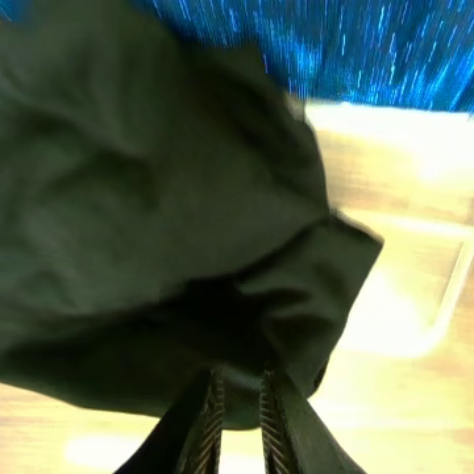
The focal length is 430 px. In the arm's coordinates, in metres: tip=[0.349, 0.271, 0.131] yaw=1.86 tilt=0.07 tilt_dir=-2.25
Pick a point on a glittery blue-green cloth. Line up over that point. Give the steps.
Glittery blue-green cloth: at (429, 54)
Where the gripper would land: (249, 246)
Gap right in the image ≈ 0.062 m
Gap up in the image ≈ 0.072 m
Image right, in the arm's axes = (cos(yaw), sin(yaw)) = (cos(1.86), sin(1.86)) = (-0.285, 0.958)
Image up, in the arm's axes = (-sin(yaw), cos(yaw)) = (-0.958, -0.285)
Move = gap right · image right + gap up · image up = 0.062 · (-0.285, 0.958) + 0.072 · (-0.958, -0.285) = (-0.087, 0.039) m
Goal = tip + move = (0.349, 0.271) + (-0.087, 0.039) = (0.262, 0.310) m
Length of the move = √((-0.087)² + 0.039²) = 0.095 m
Lined up before the move (within 0.02 m)? 0.095 ≥ 0.02, so no
